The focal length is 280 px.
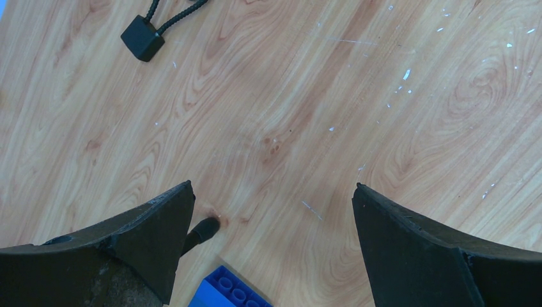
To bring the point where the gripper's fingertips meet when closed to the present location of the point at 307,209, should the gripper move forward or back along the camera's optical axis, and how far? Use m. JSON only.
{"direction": "forward", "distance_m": 0.091}

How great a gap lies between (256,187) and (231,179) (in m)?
0.027

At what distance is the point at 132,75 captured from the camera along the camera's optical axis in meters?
0.302

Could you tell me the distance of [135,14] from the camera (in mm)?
299

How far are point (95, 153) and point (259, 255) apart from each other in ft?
0.756

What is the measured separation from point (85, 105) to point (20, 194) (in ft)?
0.567

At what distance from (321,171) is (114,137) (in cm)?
24.0

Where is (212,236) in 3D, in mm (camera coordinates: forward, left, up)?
(262, 60, -76)

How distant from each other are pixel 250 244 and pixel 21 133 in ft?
1.172

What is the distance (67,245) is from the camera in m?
0.065

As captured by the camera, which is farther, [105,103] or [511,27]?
[105,103]

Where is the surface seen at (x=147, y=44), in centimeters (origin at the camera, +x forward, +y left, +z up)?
(27.4, 12.8, 11.1)

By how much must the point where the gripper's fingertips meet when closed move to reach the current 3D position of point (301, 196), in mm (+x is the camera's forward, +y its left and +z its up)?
(92, -23, -17)

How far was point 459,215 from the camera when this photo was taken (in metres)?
0.201

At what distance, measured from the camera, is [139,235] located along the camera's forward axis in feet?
0.291

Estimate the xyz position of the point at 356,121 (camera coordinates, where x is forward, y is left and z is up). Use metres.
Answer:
(0.224, -0.065, 0.028)

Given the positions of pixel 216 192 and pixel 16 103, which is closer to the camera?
pixel 216 192

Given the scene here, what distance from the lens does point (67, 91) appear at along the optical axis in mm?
338

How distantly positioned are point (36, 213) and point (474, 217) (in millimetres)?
493

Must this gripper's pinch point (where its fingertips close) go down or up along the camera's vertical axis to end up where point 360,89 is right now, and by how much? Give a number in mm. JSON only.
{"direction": "up", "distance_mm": 71}

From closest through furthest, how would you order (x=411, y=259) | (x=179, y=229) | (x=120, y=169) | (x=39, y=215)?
(x=411, y=259) < (x=179, y=229) < (x=120, y=169) < (x=39, y=215)

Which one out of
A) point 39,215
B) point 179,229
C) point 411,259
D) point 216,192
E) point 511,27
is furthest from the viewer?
point 39,215

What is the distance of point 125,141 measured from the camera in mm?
308

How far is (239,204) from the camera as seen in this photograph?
0.262m

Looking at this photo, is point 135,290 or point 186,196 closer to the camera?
point 135,290

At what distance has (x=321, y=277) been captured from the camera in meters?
0.237

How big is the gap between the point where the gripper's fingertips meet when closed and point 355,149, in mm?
103
